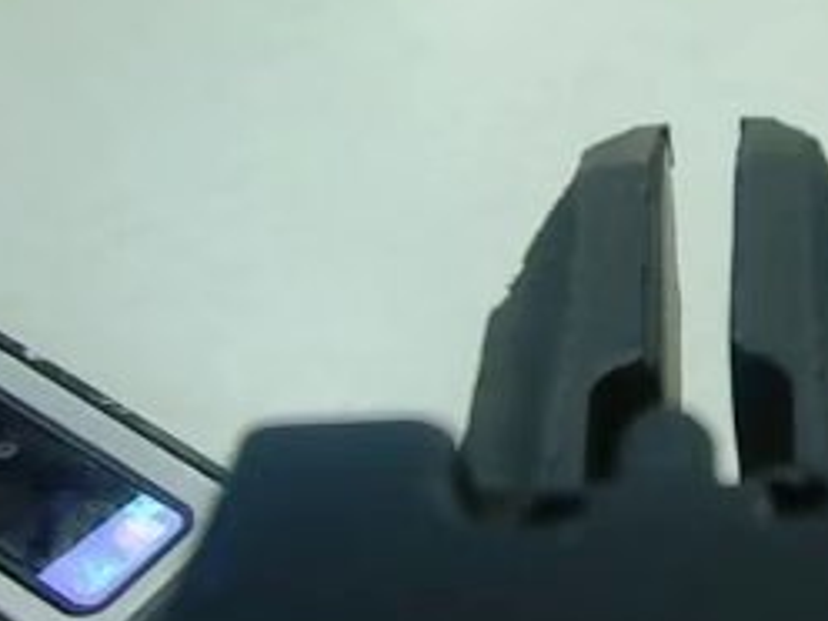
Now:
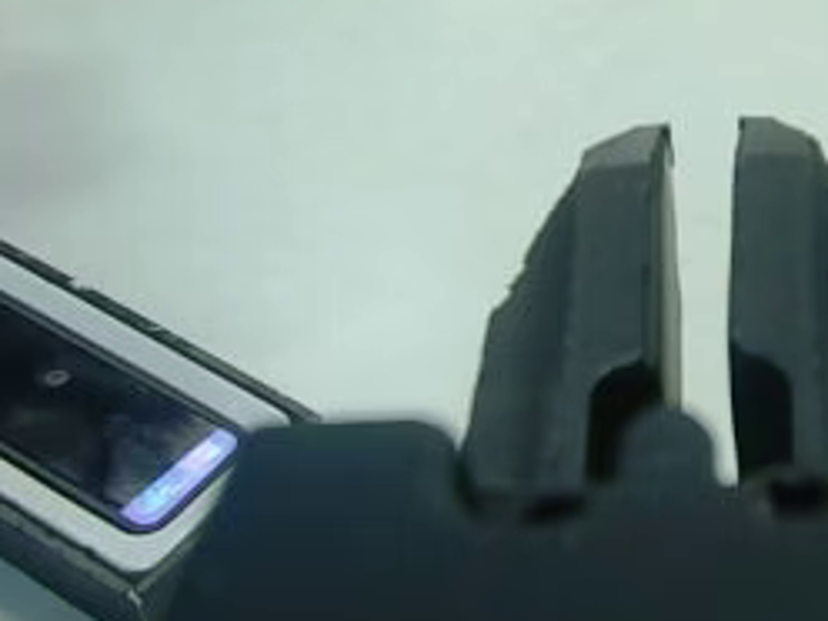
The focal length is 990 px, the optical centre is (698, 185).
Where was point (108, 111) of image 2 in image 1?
[73, 172]
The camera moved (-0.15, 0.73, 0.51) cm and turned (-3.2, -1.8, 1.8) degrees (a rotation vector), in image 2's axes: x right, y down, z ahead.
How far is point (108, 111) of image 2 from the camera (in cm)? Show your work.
Match in image 1: (73, 172)
Lens distortion: small
Without the rotation = (73, 172) rotated by (3.2, 1.8, -1.8) degrees = (114, 136)
Disparity in y = 136 - 111 = 25 px
Pixels from centre = 136 - 185 = -49 px
Depth = (focal length × move down - pixels from centre × move ahead) / disparity = (990 × 0.73 - (-49) × 0.51) / 25 = (722.7 - (-24.99)) / 25 = 747.69 / 25 = 29.9 cm
